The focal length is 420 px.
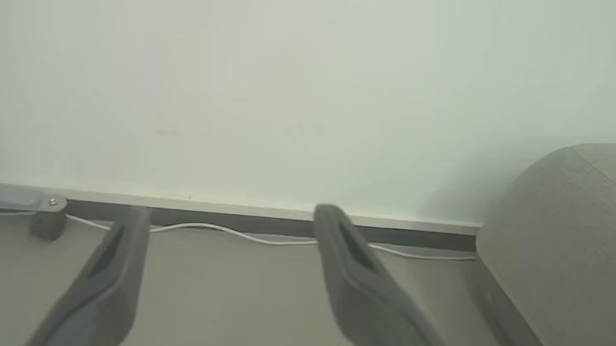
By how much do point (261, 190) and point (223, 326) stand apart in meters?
0.28

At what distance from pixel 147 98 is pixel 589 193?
2.220ft

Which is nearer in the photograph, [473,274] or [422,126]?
[422,126]

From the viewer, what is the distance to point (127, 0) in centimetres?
59.7

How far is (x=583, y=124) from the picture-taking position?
2.808 ft

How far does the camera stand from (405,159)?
845mm

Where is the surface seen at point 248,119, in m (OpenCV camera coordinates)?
(-0.106, -0.096, 0.744)

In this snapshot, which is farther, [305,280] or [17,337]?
[305,280]

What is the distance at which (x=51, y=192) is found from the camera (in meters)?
0.74

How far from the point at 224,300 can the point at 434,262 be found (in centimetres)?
47.3

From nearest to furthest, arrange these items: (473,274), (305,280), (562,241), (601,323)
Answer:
(601,323), (562,241), (305,280), (473,274)

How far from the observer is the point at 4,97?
64.1 centimetres

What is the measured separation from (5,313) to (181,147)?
0.40 meters

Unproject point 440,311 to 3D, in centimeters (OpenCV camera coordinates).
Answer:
(24.8, 26.2, 81.7)

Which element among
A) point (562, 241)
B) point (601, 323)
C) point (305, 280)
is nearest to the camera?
point (601, 323)

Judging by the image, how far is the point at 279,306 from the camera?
732 mm

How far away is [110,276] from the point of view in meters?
0.08

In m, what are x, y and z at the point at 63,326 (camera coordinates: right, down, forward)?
(-0.043, 0.027, 0.066)

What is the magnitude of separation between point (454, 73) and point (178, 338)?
0.63 metres

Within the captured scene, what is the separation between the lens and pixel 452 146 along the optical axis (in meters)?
0.84

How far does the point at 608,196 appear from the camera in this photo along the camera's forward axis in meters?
0.60
